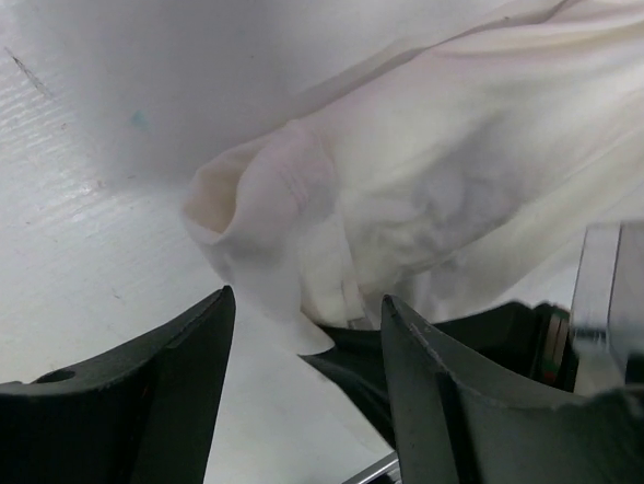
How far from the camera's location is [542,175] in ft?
0.79

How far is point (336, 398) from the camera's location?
30.3 centimetres

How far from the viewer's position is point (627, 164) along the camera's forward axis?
0.889 ft

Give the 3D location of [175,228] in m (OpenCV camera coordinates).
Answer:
(-0.062, -0.006, 0.183)

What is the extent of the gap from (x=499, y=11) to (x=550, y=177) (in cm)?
10.1

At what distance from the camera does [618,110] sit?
231 millimetres

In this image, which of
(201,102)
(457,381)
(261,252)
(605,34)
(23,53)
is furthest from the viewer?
(605,34)

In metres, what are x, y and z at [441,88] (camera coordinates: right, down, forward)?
(0.053, -0.068, 0.191)

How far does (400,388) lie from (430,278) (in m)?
0.16

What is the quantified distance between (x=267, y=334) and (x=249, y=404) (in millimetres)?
61

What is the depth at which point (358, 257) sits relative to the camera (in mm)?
224

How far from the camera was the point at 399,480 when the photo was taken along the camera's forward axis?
0.41 m

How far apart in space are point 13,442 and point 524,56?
8.85 inches

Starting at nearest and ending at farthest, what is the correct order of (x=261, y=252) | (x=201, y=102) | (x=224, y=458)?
(x=201, y=102) < (x=261, y=252) < (x=224, y=458)

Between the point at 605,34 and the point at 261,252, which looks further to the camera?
the point at 605,34

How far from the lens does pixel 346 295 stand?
0.23 meters

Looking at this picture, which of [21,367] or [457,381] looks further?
[21,367]

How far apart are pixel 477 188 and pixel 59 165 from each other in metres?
0.19

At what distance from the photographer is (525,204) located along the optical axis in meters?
0.25

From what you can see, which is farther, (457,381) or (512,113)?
(512,113)

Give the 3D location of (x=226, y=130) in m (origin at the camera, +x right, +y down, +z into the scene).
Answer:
(-0.037, -0.043, 0.168)

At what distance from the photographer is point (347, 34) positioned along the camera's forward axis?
6.54 inches

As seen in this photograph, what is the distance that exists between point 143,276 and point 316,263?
7.9 cm
